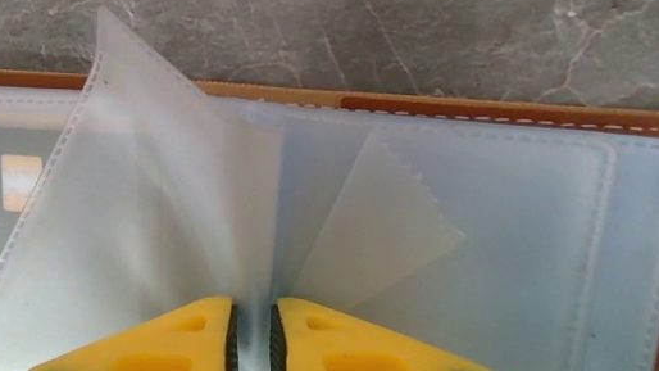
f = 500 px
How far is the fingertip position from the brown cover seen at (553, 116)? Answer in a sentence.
The distance from the fingertips to the brown cover seen at (553, 116) is 0.062 m.
